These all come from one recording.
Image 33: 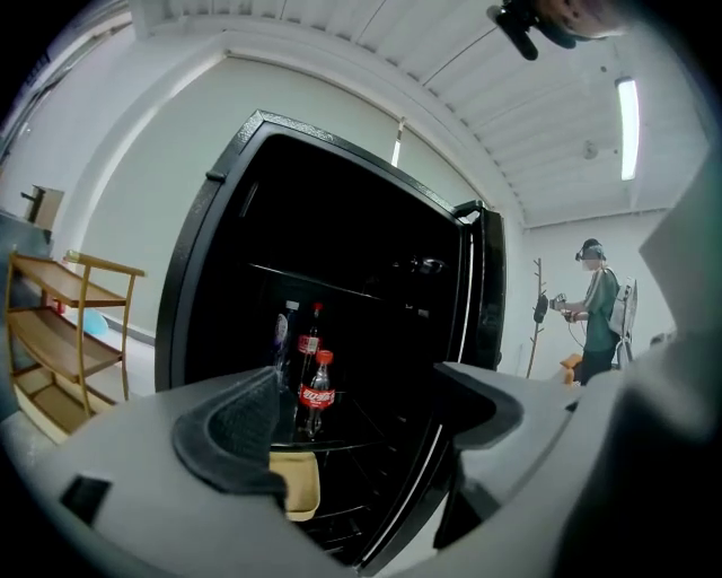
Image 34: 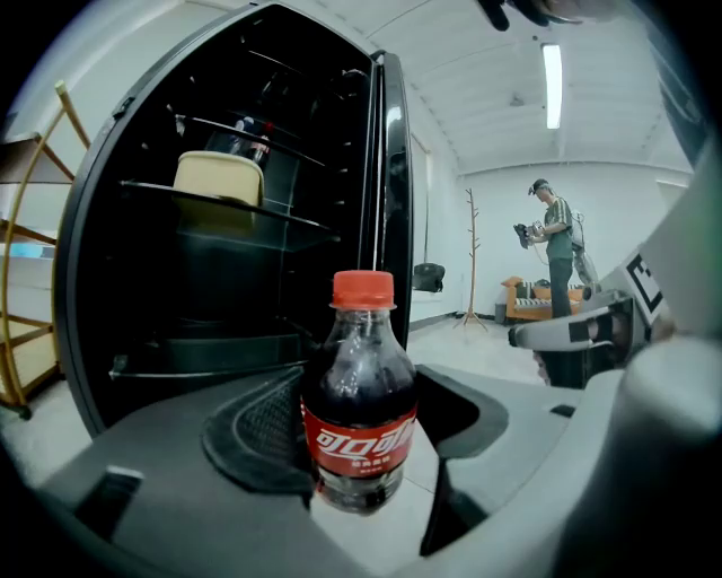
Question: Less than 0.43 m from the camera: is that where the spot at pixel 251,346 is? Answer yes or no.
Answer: yes

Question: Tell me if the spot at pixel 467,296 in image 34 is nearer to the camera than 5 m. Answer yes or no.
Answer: yes

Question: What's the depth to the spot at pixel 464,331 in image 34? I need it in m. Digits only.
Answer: 1.664

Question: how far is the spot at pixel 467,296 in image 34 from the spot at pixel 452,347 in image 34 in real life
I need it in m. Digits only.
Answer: 2.016

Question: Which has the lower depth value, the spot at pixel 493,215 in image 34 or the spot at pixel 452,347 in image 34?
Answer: spot at pixel 452,347 in image 34

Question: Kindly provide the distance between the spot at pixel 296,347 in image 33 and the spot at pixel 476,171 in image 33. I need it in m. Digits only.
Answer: 2.588

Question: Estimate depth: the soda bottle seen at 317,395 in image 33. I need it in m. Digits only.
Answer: 0.253

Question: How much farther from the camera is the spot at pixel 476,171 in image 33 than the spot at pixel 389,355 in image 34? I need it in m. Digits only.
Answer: 1.548

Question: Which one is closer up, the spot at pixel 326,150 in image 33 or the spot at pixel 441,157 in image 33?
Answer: spot at pixel 326,150 in image 33

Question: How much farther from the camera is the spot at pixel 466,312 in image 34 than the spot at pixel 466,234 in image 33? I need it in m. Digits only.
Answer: 2.462

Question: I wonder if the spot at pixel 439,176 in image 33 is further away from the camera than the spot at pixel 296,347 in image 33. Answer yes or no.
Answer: yes

